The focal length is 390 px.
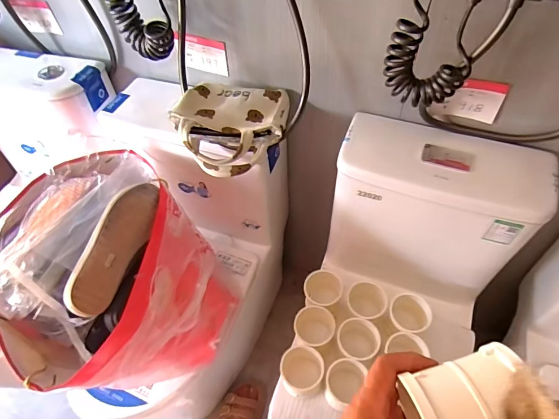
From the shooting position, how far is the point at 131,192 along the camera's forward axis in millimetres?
715

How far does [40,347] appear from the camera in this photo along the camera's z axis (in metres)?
0.71

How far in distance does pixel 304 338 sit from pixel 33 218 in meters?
0.56

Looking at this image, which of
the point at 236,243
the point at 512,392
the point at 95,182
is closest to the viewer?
the point at 512,392

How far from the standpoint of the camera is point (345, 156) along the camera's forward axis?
74.4 centimetres

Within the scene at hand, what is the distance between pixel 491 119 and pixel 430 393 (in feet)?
2.02

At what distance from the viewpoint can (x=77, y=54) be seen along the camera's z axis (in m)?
1.02

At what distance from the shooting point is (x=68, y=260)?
615 mm

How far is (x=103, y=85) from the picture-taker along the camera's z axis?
985 millimetres

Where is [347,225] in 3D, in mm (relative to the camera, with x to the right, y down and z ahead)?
(156, 37, 889)

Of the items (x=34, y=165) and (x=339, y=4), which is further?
(x=34, y=165)

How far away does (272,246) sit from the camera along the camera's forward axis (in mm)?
1072

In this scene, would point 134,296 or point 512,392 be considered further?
point 134,296

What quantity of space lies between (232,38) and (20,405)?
1.37 meters

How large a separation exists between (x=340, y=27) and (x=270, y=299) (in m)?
0.95

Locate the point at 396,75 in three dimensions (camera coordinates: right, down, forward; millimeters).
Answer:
(186, -213, 620)

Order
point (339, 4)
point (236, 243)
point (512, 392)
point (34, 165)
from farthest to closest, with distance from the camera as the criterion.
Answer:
point (34, 165) > point (236, 243) > point (339, 4) > point (512, 392)

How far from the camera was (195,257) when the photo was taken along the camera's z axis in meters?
0.75

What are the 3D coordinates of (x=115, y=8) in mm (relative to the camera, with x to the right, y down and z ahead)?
(-314, -384, 743)

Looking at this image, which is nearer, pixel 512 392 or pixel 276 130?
pixel 512 392

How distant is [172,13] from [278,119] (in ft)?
0.98

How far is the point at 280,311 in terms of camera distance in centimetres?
138.2

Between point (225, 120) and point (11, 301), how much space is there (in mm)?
485
